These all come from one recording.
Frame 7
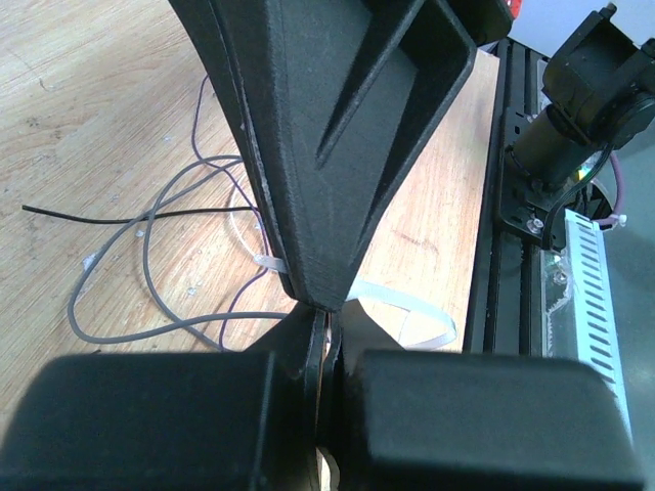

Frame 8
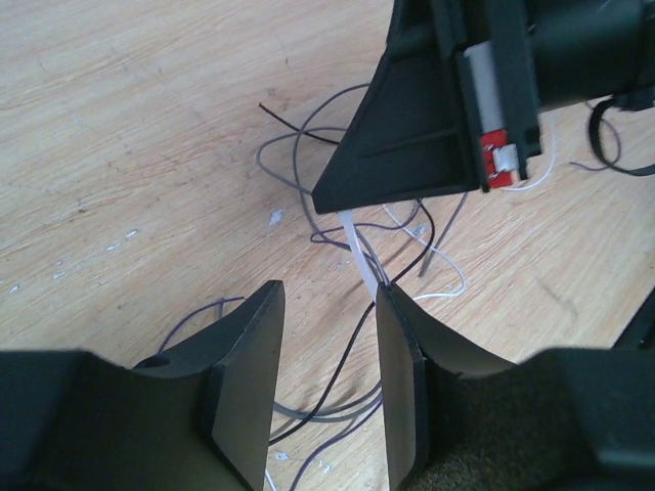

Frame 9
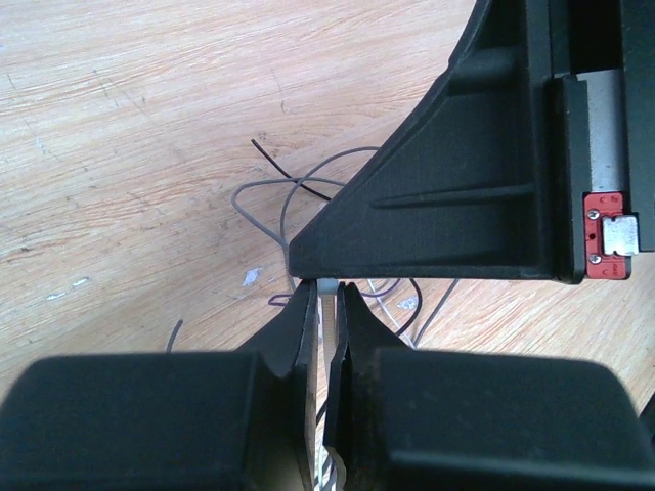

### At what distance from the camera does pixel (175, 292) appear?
26.0 centimetres

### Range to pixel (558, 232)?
9.9 centimetres

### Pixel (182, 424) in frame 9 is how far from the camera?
3.2 centimetres

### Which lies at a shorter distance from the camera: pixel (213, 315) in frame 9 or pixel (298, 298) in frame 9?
Pixel (298, 298) in frame 9

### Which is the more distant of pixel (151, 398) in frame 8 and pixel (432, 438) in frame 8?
Pixel (432, 438) in frame 8

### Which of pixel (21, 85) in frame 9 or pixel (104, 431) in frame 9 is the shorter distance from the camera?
Pixel (104, 431) in frame 9

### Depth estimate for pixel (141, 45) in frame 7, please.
37.2 centimetres

